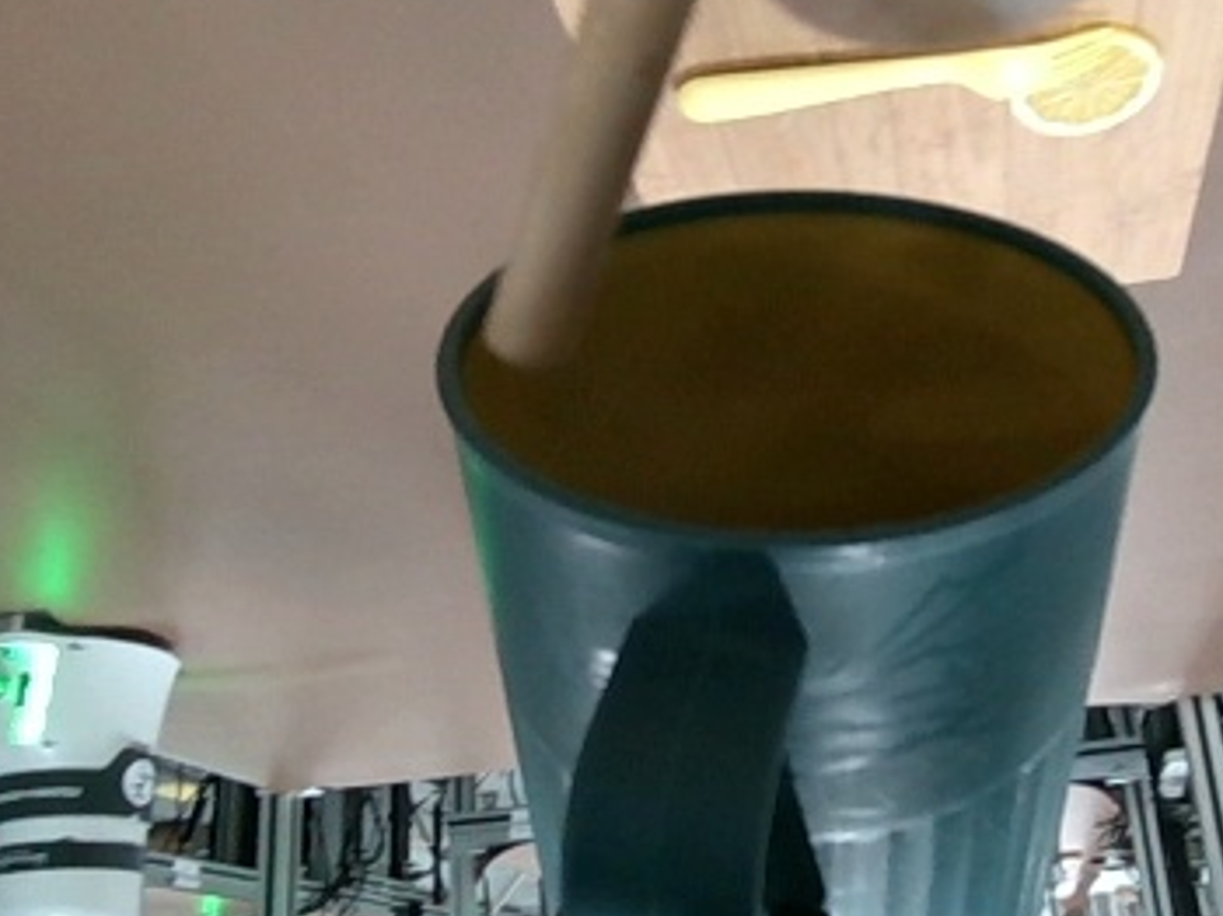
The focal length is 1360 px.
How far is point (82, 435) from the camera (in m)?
0.758
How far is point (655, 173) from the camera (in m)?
0.552
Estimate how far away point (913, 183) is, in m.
0.573
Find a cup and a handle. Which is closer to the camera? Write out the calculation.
Cup: pixel (871, 613), depth ≈ 12.8 cm
Handle: pixel (753, 89), depth ≈ 49.7 cm
Comparison: 12.8 < 49.7
Closer: cup
